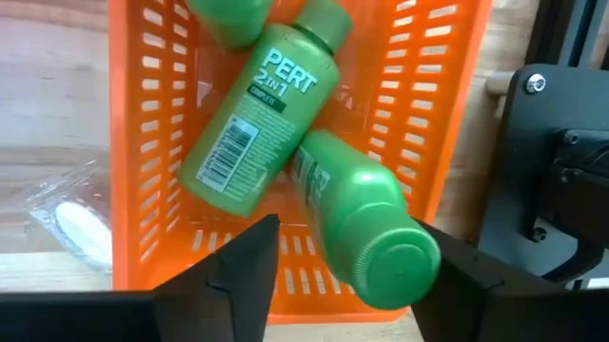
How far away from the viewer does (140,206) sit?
0.11 metres

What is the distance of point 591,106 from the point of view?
162 mm

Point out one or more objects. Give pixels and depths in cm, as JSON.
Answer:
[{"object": "orange basket", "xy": [134, 142], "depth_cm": 9.9}]

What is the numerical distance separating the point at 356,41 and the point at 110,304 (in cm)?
14.7

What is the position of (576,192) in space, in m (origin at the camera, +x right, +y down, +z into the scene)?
(0.120, 0.009, 0.138)

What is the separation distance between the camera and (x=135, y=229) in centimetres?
10.4

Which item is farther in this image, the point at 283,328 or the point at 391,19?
the point at 283,328

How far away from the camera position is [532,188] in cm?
15.8

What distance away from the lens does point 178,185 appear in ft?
0.46

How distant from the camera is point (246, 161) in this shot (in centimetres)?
13.3

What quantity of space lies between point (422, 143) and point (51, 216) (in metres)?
0.17

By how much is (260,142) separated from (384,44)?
79 millimetres

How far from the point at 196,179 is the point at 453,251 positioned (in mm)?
104

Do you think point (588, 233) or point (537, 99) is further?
point (537, 99)

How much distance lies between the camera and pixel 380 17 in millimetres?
149

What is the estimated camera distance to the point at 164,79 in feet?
0.37

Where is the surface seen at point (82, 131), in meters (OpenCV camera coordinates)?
(-0.104, -0.019, 0.139)

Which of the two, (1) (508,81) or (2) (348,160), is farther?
(1) (508,81)
